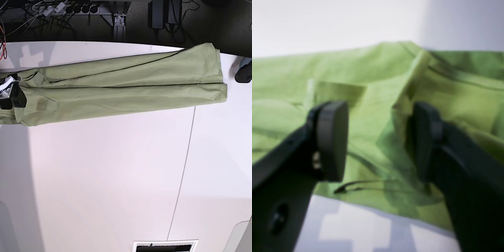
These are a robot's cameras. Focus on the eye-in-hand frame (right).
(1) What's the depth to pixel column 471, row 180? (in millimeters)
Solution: It's about 63 mm away.
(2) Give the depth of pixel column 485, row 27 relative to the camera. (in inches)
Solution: 6.7 in or so.
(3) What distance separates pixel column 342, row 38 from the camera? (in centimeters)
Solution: About 20.8 cm.
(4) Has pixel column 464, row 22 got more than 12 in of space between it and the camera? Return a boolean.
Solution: False
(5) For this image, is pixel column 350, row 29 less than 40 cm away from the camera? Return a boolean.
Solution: True
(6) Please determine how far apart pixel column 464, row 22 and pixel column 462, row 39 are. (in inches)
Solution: approx 0.6 in
